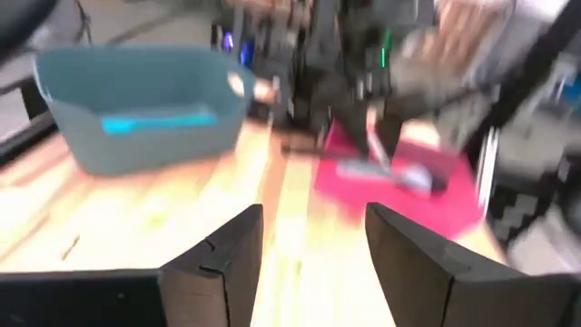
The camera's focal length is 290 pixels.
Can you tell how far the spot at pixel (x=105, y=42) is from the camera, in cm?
Looks like 265.8 centimeters.
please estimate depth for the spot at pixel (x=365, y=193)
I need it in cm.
Roughly 44.9 centimeters from the viewpoint.
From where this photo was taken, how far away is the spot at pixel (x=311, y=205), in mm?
454 millimeters or so.
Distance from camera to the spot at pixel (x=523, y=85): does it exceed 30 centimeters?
yes
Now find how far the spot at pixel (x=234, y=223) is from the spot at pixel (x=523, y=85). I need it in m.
roughly 0.601 meters
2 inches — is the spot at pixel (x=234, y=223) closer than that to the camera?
no
